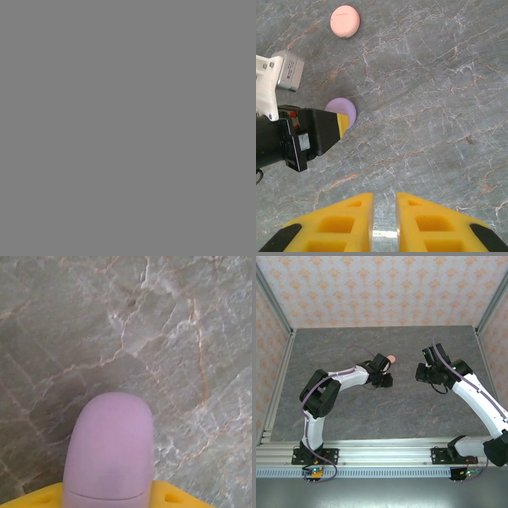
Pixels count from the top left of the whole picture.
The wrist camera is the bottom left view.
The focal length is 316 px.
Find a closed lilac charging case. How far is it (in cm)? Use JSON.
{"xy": [109, 468], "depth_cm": 6.6}
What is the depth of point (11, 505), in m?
0.073
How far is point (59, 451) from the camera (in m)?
0.106
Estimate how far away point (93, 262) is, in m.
0.104
